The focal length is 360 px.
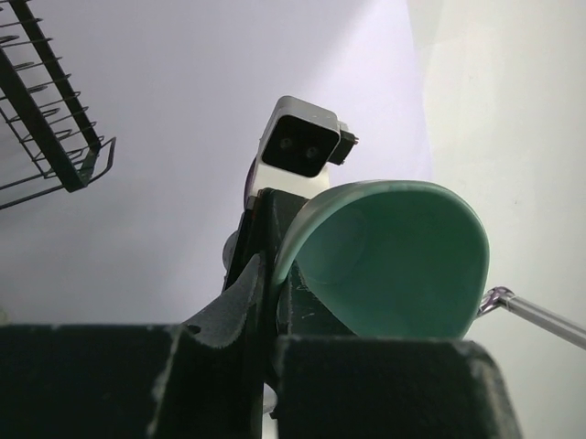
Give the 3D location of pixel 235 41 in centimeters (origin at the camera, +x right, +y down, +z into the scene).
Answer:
(-9.7, -31.2, 61.5)

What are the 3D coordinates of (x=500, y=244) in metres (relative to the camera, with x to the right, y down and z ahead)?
(0.578, 0.063, 0.984)

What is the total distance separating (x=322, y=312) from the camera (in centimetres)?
8.8

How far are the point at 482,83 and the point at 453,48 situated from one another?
0.118 m

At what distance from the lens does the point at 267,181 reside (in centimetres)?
23.4

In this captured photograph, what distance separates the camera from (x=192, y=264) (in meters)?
0.677

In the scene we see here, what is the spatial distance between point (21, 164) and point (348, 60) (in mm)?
591

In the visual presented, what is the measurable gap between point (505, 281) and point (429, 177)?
1.512ft

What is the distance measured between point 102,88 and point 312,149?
494 millimetres

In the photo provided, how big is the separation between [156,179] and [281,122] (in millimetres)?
471

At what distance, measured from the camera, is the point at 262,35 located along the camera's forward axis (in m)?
0.626

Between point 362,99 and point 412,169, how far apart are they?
195 millimetres

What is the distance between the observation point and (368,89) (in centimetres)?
71.1

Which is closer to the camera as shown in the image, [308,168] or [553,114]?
[308,168]

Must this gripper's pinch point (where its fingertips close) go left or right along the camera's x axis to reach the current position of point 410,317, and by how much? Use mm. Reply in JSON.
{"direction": "right", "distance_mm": 62}

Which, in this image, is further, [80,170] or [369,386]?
[80,170]

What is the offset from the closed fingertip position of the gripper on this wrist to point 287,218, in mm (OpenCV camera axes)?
(3, -20, 48)

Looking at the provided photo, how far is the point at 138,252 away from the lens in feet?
2.105

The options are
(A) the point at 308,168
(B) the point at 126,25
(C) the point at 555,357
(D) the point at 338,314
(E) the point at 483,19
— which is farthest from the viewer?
(C) the point at 555,357

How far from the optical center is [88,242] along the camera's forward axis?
2.006ft

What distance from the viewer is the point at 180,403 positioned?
38 millimetres

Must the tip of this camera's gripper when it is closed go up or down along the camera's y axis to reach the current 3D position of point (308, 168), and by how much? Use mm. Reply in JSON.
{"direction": "up", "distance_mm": 53}

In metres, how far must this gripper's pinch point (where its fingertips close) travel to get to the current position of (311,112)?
0.114

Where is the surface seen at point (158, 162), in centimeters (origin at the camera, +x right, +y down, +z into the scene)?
(-23.1, -10.3, 62.0)

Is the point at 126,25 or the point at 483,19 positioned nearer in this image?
the point at 126,25

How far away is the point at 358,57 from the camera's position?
0.690 meters

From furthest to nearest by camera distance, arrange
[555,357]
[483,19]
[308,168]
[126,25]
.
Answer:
[555,357], [483,19], [126,25], [308,168]
